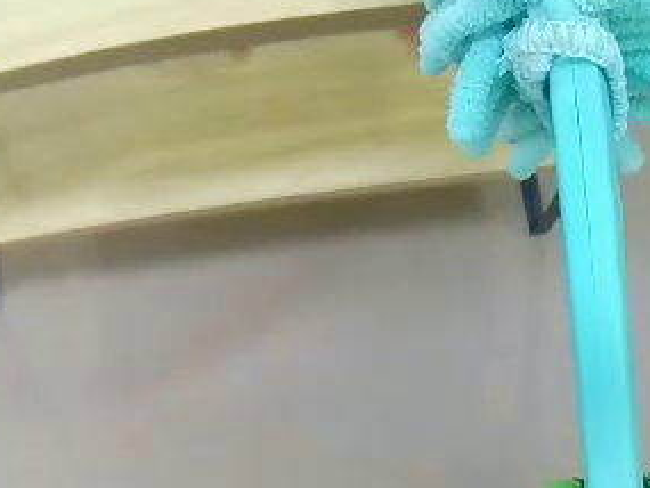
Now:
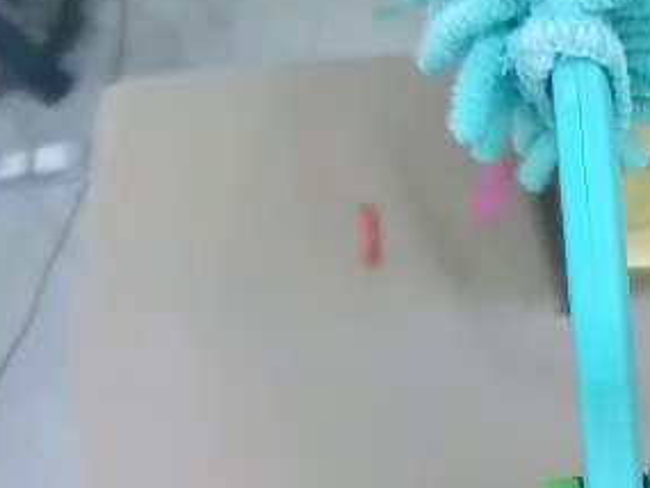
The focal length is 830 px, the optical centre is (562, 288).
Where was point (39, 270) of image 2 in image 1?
out of view
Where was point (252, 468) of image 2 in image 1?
out of view
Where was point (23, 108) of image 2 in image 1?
out of view
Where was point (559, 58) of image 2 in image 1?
moved
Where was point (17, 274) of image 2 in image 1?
out of view
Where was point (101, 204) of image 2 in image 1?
out of view
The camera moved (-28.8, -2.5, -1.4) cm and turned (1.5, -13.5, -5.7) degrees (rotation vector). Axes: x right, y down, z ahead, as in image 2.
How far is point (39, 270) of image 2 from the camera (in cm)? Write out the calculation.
Same point in image 1: out of view, so can't triangulate
Depth ≈ 155.3 cm
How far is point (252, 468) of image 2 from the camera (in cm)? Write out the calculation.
Same point in image 1: out of view, so can't triangulate
Depth ≈ 57.3 cm
